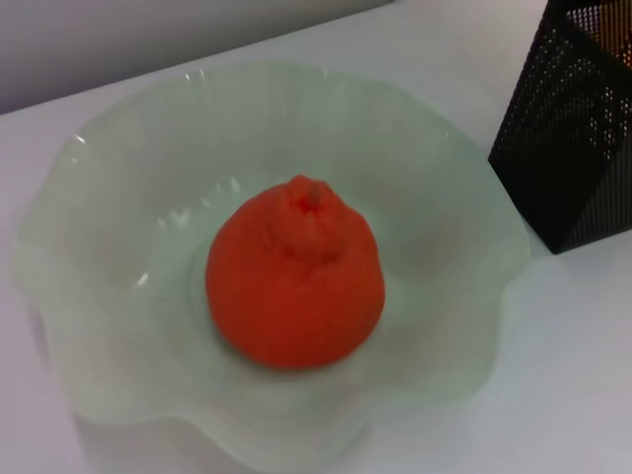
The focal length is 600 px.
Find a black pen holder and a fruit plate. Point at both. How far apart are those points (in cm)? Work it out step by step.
Black pen holder: pixel (573, 148), depth ≈ 29.3 cm
Fruit plate: pixel (118, 178), depth ≈ 30.4 cm
Difference across the image ≈ 22.4 cm
Depth difference = 30.4 - 29.3 = 1.1 cm
Distance = sqrt(difference across the image^2 + depth difference^2) = sqrt(22.4^2 + 1.1^2) = 22.4 cm
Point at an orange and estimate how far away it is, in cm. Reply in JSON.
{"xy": [296, 286], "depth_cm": 25.3}
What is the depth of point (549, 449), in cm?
26.5
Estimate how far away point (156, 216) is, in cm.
32.4
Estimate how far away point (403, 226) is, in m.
0.326
